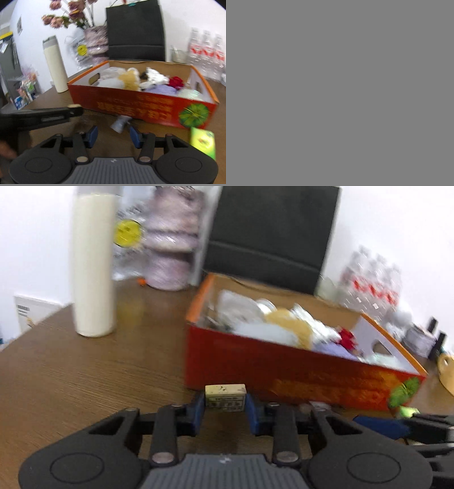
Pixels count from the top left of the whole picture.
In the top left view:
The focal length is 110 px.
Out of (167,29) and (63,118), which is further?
(167,29)

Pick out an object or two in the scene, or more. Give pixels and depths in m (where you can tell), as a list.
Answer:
- box (142,105): 0.181 m
- green tissue packet (202,141)
- small crumpled clear wrapper (120,124)

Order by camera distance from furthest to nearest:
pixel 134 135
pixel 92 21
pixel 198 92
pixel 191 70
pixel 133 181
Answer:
pixel 92 21 > pixel 191 70 > pixel 198 92 > pixel 134 135 > pixel 133 181

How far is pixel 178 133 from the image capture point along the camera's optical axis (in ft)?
0.522

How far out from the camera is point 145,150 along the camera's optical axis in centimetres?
6.2

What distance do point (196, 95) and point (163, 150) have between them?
12.3 centimetres

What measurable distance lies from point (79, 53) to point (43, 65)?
0.825 metres

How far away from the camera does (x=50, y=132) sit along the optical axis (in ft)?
0.682

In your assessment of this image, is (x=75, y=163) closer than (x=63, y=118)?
Yes

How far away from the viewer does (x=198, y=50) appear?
0.312m

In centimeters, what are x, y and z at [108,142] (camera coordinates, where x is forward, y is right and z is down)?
(17.3, -0.9, 8.8)

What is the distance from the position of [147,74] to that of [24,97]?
2.195m

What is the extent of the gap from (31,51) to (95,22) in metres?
1.257

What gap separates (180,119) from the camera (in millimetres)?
156

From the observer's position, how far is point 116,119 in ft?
0.709

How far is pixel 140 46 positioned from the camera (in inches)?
15.59

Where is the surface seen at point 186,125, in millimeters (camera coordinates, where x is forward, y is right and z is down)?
(155, 135, 57)

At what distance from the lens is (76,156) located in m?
0.054
